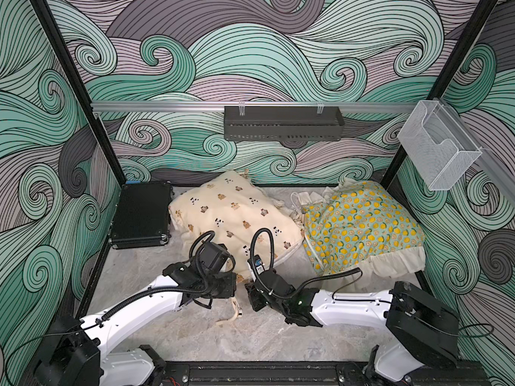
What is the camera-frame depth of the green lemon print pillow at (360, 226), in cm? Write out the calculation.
Physical size ≈ 41.9 cm
Edges: (302, 230), (417, 223)
Size in pixels = √((417 − 302)² + (230 − 223)²) = 115 px
Focal length ≈ 270 px
Depth = focal length × physical size ÷ size in pixels = 270 × 41.9 ÷ 115 = 98.4 cm
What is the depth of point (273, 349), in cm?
80.3
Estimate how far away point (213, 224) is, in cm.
95.6
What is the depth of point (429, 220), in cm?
98.9
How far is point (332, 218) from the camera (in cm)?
105.8
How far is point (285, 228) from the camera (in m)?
1.003
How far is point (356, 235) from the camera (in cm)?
98.8
